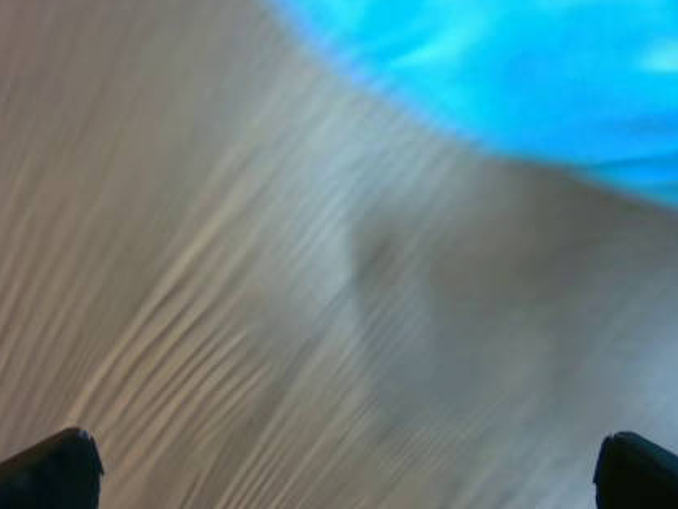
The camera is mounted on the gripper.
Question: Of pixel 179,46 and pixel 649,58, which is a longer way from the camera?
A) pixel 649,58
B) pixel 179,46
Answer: B

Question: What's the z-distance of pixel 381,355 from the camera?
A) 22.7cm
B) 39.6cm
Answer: A

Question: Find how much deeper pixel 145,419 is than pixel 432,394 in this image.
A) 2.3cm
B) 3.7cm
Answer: B

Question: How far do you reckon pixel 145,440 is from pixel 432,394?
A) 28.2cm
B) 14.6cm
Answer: B

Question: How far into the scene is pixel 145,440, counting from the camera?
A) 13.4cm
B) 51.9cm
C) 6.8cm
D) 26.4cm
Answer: D

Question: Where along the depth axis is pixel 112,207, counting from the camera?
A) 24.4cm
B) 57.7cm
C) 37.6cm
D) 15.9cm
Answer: A

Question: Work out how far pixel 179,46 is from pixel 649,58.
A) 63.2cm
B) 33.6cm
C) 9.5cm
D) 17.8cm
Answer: D

